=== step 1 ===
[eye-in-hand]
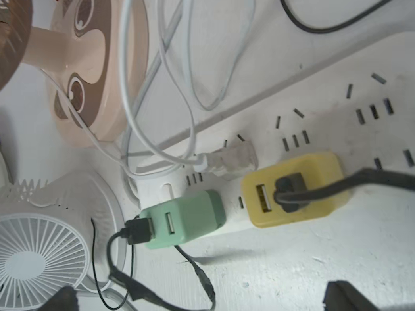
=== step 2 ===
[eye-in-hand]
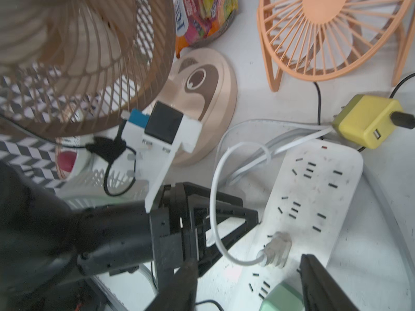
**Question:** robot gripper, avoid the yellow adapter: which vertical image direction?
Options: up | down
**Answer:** down

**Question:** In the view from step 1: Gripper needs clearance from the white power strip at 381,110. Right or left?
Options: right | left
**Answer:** left

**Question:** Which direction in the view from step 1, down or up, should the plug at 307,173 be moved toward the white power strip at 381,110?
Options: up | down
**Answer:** up

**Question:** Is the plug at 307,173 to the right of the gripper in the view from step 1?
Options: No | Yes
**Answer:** Yes

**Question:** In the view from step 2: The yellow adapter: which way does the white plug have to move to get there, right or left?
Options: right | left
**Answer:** right

